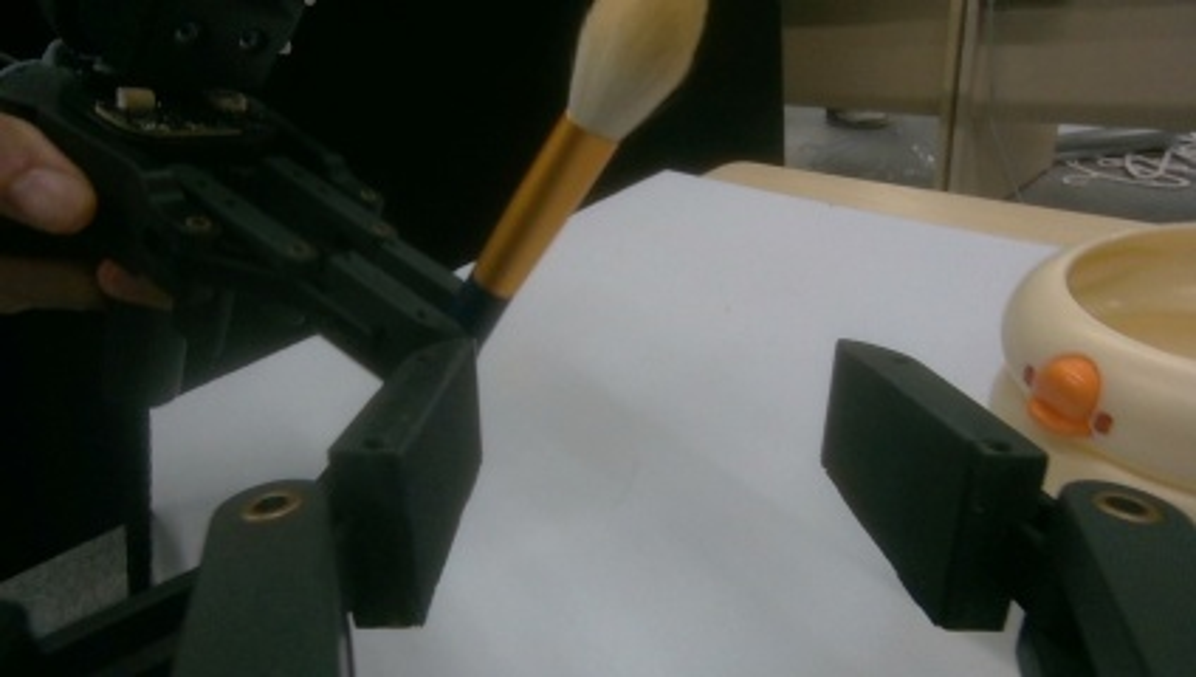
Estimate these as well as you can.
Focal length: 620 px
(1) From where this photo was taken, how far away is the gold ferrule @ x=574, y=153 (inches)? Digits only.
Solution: 5
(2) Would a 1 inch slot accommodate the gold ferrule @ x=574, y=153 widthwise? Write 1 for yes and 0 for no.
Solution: 1
